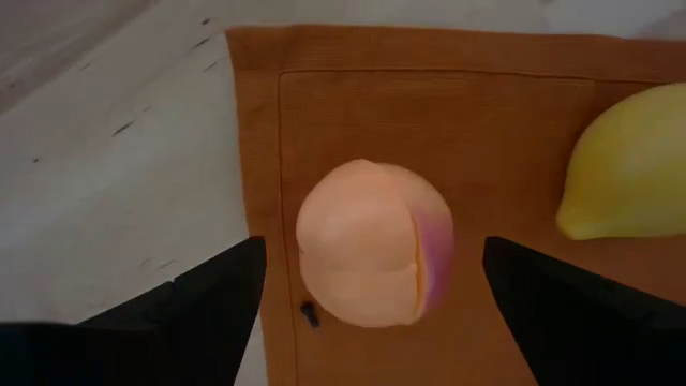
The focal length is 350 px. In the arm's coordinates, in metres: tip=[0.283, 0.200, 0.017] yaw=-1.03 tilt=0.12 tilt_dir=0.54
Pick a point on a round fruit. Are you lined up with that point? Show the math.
Round fruit: at (373, 257)
Where the gripper would land: (377, 257)
Error right in the image: about -0.003 m
Error up in the image: about 0.007 m
Image right, in the arm's axes = (cos(yaw), sin(yaw)) = (cos(-1.03), sin(-1.03)) = (0.515, -0.857)
Image up, in the arm's axes = (-sin(yaw), cos(yaw)) = (0.857, 0.515)
Move = error right * image right + error up * image up = -0.003 * (0.515, -0.857) + 0.007 * (0.857, 0.515) = (0.004, 0.006) m
Target = tip + move = (0.283, 0.200) + (0.004, 0.006) = (0.287, 0.206) m
Distance to move = sqrt(0.004^2 + 0.006^2) = 0.007 m
Lined up (within 0.02 m)? 0.007 < 0.02, so yes
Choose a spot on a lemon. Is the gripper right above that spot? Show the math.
Lemon: at (630, 166)
Where the gripper would land: (377, 257)
Error right in the image: about 0.071 m
Error up in the image: about 0.029 m
Image right, in the arm's axes = (cos(yaw), sin(yaw)) = (cos(-1.03), sin(-1.03)) = (0.515, -0.857)
Image up, in the arm's axes = (-sin(yaw), cos(yaw)) = (0.857, 0.515)
Move = error right * image right + error up * image up = 0.071 * (0.515, -0.857) + 0.029 * (0.857, 0.515) = (0.061, -0.046) m
Target = tip + move = (0.283, 0.200) + (0.061, -0.046) = (0.344, 0.154) m
Distance to move = sqrt(0.061^2 + (-0.046)^2) = 0.076 m
Lined up (within 0.02 m)? 0.076 >= 0.02, so no
